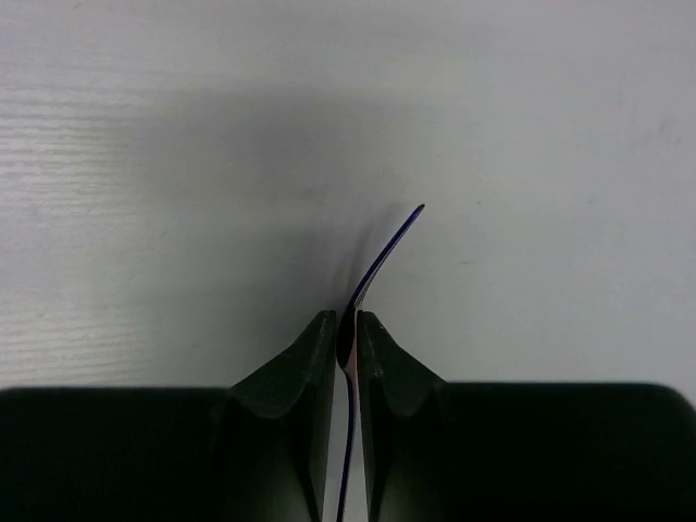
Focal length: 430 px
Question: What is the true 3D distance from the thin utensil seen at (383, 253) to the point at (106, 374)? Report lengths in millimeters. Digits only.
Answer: 96

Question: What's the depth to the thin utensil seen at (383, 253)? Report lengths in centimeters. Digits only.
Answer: 15.3

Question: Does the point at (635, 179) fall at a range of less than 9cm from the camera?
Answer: No

